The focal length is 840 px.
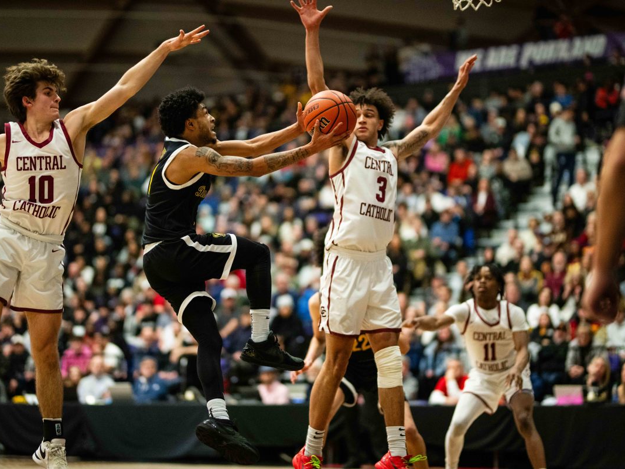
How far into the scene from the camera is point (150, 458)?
456 inches

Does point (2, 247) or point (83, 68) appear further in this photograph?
point (83, 68)

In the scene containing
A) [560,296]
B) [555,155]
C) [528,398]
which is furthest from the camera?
[555,155]

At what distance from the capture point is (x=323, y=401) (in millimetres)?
6248

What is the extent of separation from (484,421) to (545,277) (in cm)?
385

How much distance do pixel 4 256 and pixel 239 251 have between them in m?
1.66

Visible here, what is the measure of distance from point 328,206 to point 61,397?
11708 millimetres

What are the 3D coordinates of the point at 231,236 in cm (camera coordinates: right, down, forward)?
(-58, 1, 592)

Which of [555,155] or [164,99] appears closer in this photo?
[164,99]

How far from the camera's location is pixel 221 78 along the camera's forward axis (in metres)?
25.8

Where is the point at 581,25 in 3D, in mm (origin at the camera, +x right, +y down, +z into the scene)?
(6857, -5316, 21485)

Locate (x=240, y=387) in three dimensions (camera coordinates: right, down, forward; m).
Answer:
(-1.03, 2.20, 12.01)

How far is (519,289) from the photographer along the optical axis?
12769mm

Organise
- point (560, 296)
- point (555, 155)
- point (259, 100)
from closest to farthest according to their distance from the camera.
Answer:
point (560, 296), point (555, 155), point (259, 100)

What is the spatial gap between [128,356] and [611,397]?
7.84 metres

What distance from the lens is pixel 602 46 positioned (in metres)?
18.8

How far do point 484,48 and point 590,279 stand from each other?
18445mm

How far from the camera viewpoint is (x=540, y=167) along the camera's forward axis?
56.0 ft

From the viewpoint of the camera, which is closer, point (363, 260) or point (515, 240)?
point (363, 260)

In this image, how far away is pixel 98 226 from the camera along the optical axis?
62.8 ft

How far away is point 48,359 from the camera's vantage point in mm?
6002

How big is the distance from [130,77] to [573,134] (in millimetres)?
11984

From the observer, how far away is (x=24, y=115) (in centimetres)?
614
